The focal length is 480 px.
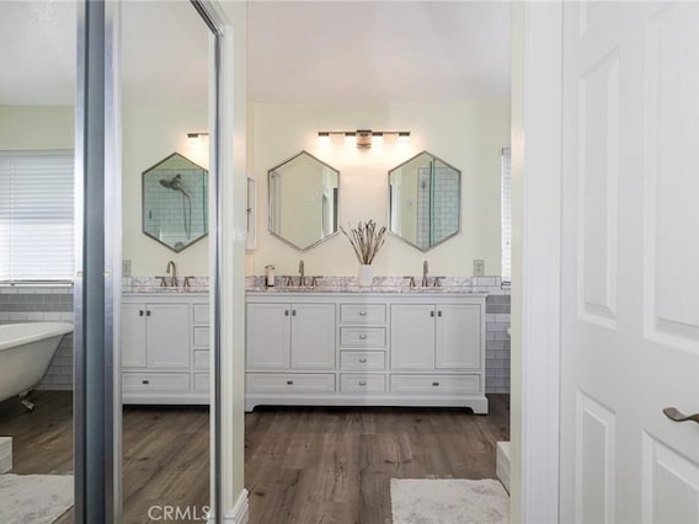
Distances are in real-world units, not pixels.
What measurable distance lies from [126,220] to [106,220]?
12cm

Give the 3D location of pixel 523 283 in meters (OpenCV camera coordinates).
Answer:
(0.51, 0.06, 1.40)

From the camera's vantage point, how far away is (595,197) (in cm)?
122

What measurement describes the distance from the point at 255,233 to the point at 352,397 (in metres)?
1.56

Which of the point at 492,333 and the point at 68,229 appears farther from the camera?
the point at 492,333

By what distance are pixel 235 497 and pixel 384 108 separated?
316 centimetres

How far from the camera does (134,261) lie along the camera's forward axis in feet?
4.54

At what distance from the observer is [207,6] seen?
5.73 ft

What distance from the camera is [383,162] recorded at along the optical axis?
4.08 m

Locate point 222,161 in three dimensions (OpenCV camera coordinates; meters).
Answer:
(-0.51, -0.40, 1.93)

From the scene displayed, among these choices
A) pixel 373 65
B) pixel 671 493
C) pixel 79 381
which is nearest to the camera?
pixel 671 493

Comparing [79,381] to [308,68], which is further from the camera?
[308,68]

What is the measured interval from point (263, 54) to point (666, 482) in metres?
3.05

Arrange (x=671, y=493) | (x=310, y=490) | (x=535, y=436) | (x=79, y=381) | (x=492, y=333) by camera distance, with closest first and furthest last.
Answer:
(x=671, y=493), (x=79, y=381), (x=535, y=436), (x=310, y=490), (x=492, y=333)

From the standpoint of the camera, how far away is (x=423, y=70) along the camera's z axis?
3363mm

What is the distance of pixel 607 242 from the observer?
3.81 feet

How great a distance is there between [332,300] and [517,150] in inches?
91.7

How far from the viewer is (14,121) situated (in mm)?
905

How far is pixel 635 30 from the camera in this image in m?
1.05

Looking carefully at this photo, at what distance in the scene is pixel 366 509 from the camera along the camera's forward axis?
2.19m

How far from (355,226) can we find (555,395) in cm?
283

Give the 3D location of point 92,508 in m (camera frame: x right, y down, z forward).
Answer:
(-0.64, 0.62, 1.21)

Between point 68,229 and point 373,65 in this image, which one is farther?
point 373,65
